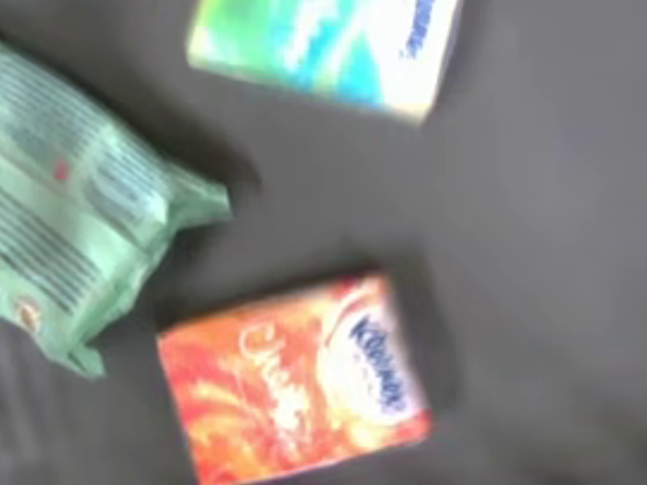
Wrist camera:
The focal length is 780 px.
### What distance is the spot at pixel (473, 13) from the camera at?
Close to 24 centimeters.

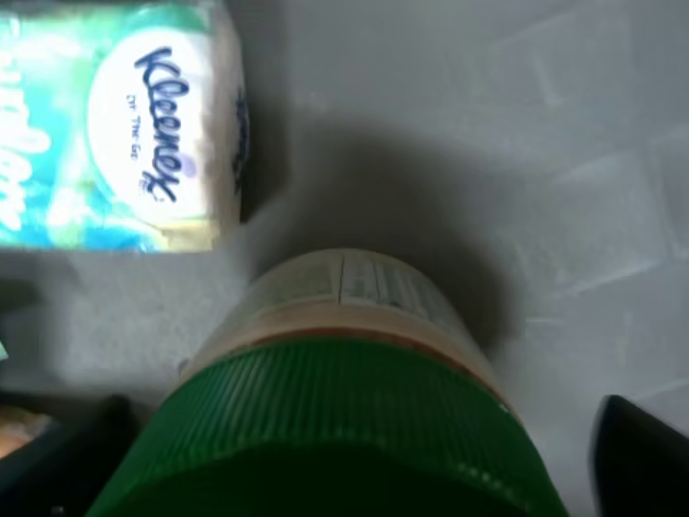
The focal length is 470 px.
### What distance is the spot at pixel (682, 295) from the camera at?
Close to 12 centimeters.

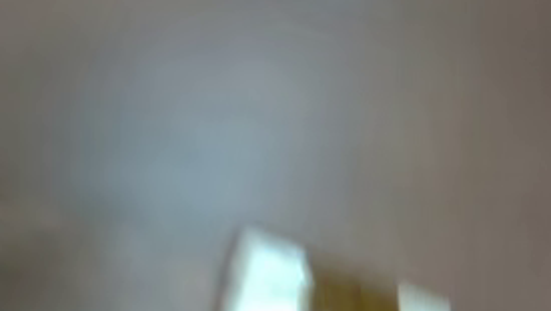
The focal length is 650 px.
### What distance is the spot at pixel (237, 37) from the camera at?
Close to 42 centimeters.

